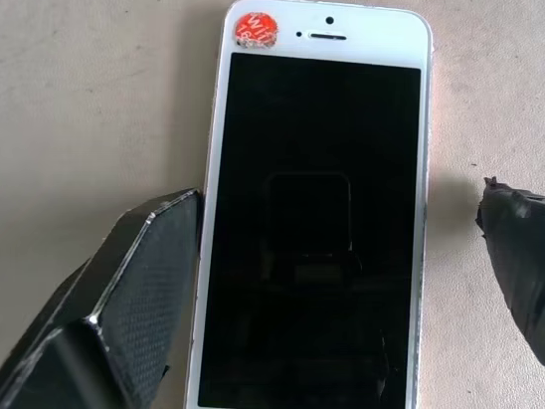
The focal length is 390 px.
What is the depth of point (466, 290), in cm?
10.4
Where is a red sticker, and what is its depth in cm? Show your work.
Pixel: (255, 30)
Edges: (234, 30), (277, 30)
Size in pixels = 277 − 234 = 43 px
Real size ≈ 1.2 cm
Distance from the camera = focal length × real size / size in pixels = 390 × 1.2 / 43 = 10.9 cm
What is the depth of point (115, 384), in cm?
6.0
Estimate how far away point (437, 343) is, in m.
0.10
